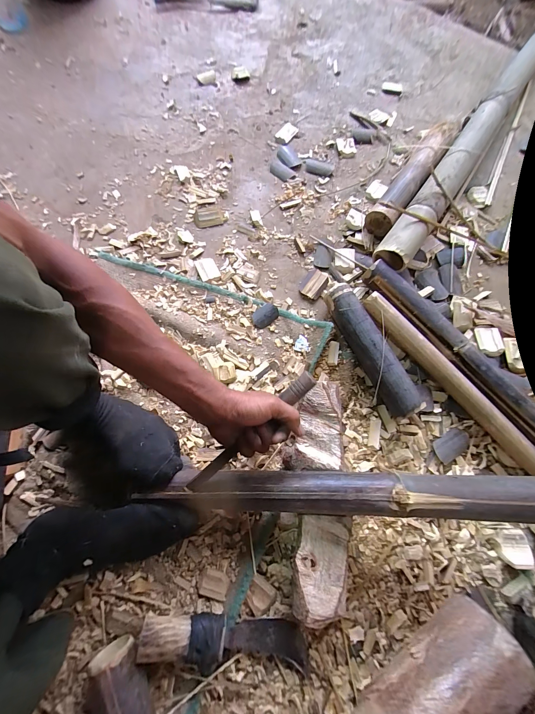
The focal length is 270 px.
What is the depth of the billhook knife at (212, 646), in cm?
38.2
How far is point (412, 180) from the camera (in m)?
0.612
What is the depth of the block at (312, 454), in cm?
43.2
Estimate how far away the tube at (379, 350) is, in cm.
50.7
